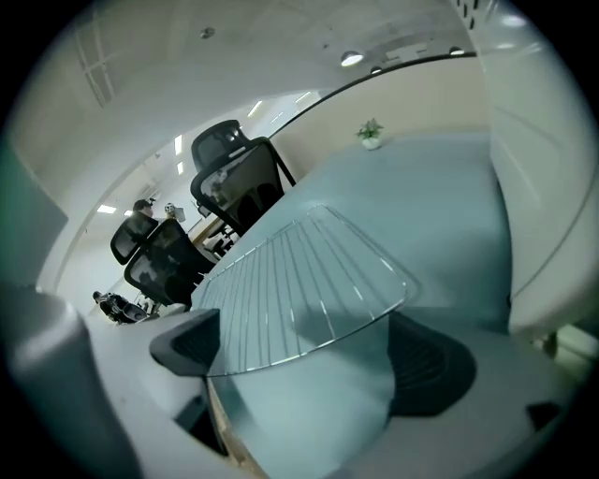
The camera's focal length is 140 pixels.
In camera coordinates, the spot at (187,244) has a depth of 79 cm.
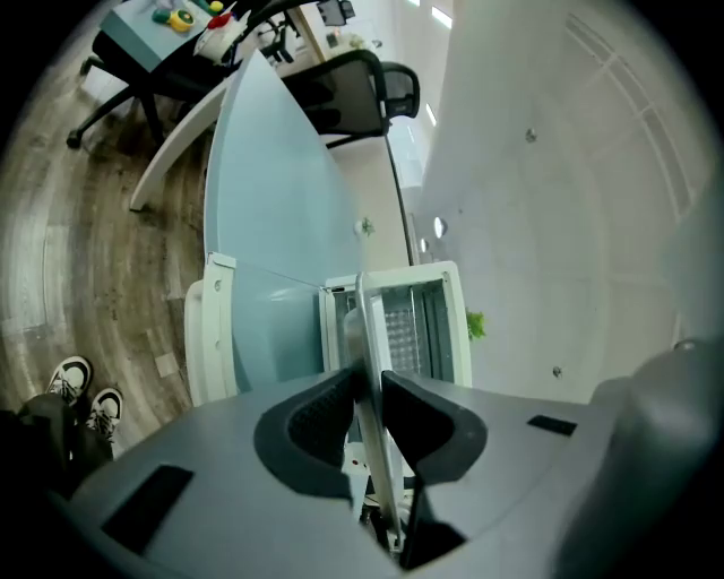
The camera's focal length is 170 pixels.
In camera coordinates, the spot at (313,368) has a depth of 27 cm.
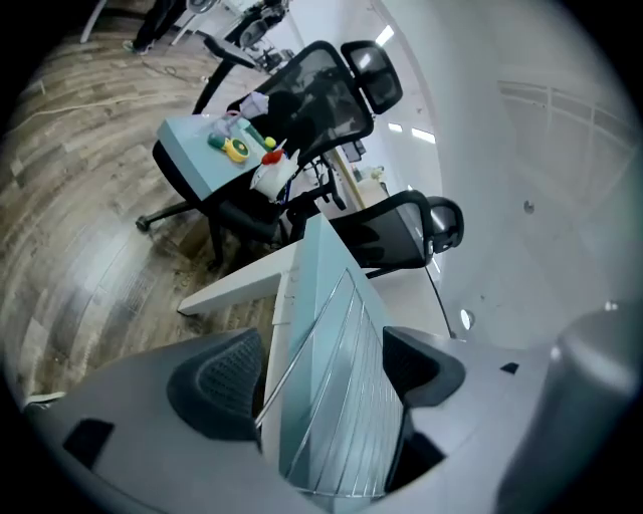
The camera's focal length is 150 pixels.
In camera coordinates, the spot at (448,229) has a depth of 54 cm.
